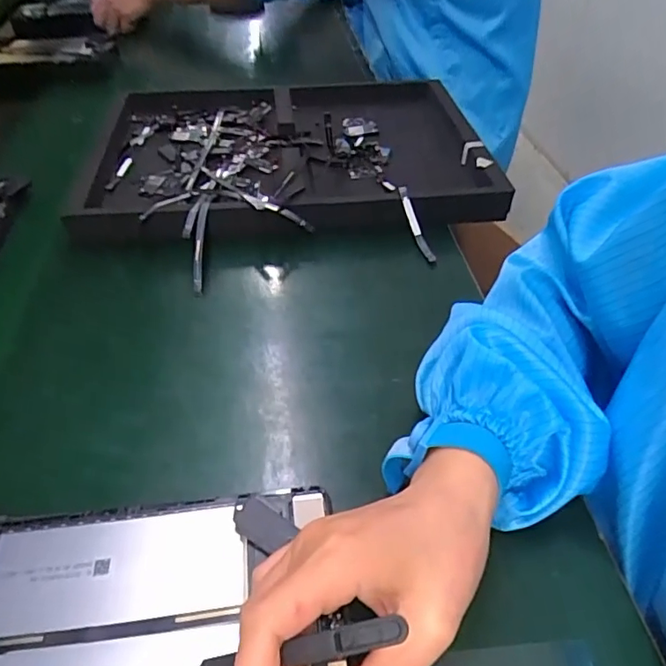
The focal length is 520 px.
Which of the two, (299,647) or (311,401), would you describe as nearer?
(299,647)

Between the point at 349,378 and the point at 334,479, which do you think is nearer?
the point at 334,479

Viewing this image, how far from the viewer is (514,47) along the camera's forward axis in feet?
2.870

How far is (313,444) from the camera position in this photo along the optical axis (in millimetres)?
347

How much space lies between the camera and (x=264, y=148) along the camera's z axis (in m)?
0.611

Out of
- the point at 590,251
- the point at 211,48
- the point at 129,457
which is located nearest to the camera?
the point at 590,251

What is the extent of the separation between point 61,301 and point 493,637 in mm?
423

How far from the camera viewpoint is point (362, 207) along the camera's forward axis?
497 millimetres

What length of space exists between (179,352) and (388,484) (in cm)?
19.6

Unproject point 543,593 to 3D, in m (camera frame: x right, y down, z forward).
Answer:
(0.118, 0.146, 0.291)

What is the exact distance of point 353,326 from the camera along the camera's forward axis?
43.3 centimetres

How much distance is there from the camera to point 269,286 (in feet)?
1.538

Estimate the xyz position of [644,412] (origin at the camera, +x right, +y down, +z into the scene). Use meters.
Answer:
(0.161, 0.041, 0.269)

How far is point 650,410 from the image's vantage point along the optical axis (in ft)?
0.871

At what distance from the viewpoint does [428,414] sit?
32.5 centimetres

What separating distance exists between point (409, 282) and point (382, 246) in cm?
4.7

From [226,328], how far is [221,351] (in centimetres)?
2.6

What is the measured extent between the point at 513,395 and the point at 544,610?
0.119 meters

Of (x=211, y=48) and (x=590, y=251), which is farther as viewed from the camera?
(x=211, y=48)

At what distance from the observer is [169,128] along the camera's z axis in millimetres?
663

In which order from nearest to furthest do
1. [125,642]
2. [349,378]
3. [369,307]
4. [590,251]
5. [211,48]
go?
[125,642] → [590,251] → [349,378] → [369,307] → [211,48]

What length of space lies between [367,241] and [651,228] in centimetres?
26.3

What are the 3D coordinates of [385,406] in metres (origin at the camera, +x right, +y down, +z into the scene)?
(0.037, 0.052, 0.368)
